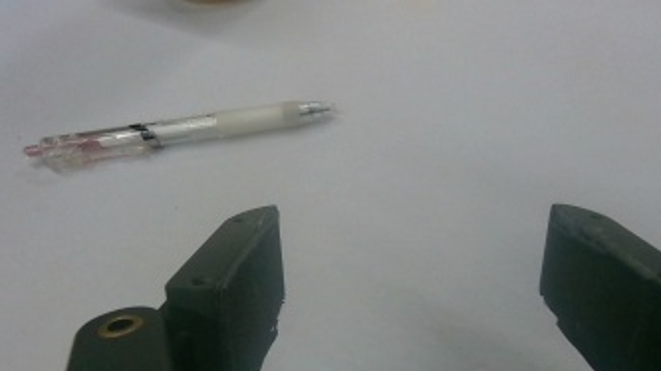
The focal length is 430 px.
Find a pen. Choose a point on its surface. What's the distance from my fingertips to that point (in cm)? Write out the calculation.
Where the fingertips would meet: at (416, 263), depth ~ 11.2 cm
Pen: at (68, 151), depth ~ 20.2 cm
Ahead = object depth - fingertip depth = 20.2 - 11.2 = 9.0 cm
Right of the fingertips ~ -15.7 cm
Down from the fingertips ~ -4.7 cm
Total distance = sqrt(ahead**2 + right**2 + down**2) = sqrt(9.0**2 + (-15.7)**2 + (-4.7)**2) = 18.7 cm
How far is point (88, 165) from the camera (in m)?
0.205
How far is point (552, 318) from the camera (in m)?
0.144
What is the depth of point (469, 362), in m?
0.140
